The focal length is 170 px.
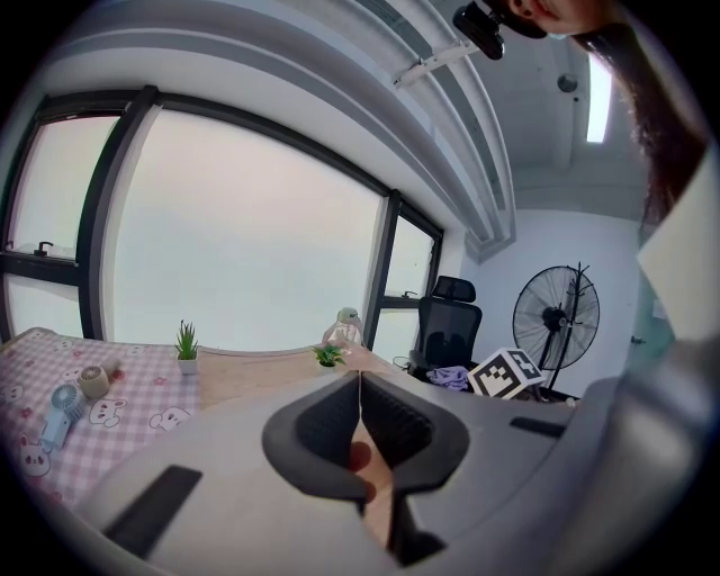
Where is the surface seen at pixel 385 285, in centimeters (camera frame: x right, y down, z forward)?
(20.7, -1.8, 131.9)

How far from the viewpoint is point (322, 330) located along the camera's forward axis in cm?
109.9

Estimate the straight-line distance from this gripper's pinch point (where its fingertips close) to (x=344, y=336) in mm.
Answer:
566

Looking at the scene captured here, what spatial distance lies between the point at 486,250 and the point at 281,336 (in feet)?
9.590

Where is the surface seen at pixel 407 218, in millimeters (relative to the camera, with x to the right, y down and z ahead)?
(435, -615, 1420)

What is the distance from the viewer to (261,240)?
78.2 cm

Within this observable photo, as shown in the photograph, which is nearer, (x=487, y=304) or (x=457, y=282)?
(x=457, y=282)

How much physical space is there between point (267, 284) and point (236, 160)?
665 millimetres

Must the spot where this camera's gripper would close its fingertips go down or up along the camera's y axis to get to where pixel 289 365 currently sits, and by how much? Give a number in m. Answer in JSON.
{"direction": "down", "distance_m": 0.200}

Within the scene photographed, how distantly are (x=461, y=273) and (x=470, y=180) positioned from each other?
0.996 metres

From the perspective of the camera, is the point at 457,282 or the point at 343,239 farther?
the point at 457,282

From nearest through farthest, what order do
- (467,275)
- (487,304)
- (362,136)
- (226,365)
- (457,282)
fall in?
(226,365) < (362,136) < (457,282) < (467,275) < (487,304)

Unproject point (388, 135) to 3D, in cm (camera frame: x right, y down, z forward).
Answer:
(16.7, -85.6, 75.7)

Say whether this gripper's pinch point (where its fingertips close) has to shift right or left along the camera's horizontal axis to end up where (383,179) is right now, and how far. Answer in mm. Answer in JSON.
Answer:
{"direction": "right", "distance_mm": 167}

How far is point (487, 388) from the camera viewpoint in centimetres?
17.3

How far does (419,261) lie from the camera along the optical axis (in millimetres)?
1700

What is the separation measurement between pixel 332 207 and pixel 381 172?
1.406ft

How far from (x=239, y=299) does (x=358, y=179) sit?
1.064 metres

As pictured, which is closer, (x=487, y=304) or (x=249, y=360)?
(x=249, y=360)

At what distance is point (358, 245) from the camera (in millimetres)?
1193

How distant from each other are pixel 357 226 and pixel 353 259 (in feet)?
0.773

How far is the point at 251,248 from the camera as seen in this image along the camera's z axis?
75.6 centimetres

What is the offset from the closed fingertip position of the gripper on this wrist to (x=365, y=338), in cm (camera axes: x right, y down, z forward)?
(3.9, 34.7, 119.2)

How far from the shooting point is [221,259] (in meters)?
0.671

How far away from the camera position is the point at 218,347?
700mm

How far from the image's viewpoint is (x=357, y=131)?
0.672m

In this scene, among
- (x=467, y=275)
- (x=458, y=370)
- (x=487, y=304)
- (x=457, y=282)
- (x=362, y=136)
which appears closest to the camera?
(x=362, y=136)
